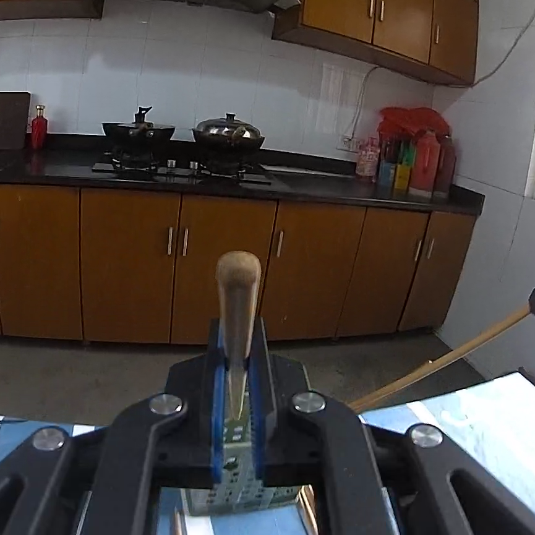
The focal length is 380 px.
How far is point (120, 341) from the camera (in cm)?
154.4
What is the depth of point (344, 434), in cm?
7.1
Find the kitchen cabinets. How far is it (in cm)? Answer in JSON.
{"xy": [125, 260], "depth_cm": 142.2}
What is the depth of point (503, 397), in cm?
57.2
